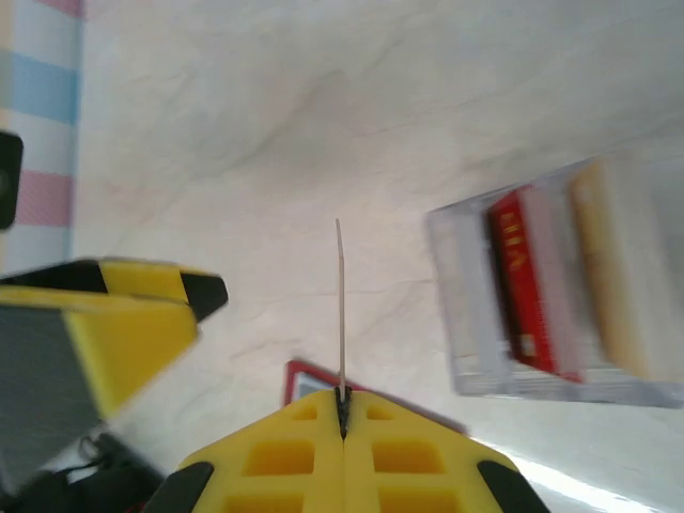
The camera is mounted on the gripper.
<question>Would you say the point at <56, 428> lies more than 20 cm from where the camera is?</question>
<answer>Nope</answer>
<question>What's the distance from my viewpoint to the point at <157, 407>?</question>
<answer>50.4 cm</answer>
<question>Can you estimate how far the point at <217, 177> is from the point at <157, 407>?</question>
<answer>28.9 cm</answer>
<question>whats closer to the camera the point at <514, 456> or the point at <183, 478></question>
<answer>The point at <183, 478></answer>
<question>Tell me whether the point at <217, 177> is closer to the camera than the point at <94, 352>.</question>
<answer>Nope</answer>
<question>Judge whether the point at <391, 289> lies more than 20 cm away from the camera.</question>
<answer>Yep</answer>
